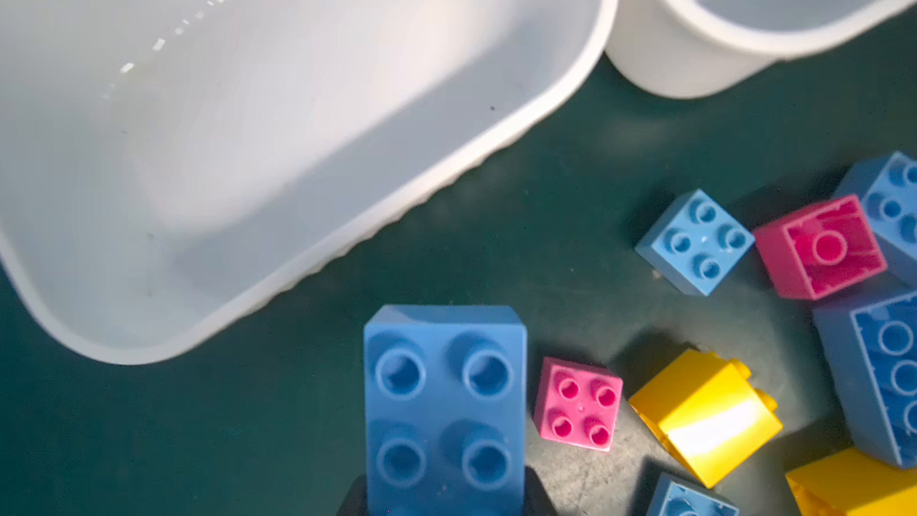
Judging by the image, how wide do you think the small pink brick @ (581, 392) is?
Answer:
Roughly 0.035 meters.
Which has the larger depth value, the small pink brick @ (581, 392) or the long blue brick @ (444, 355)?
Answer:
The small pink brick.
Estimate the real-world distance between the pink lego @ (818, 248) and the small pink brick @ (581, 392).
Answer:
Roughly 0.120 meters.
